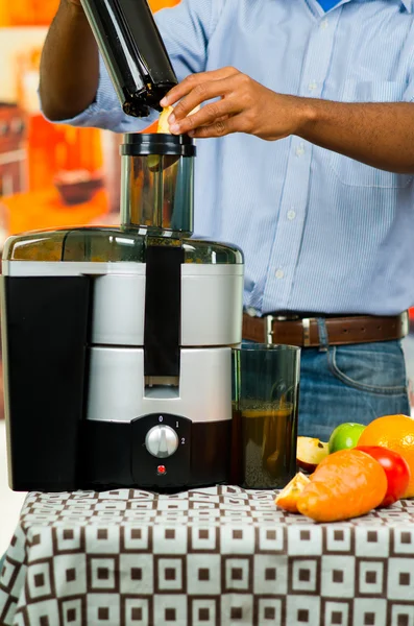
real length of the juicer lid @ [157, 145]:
0.08 metres
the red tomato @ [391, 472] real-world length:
0.06 metres
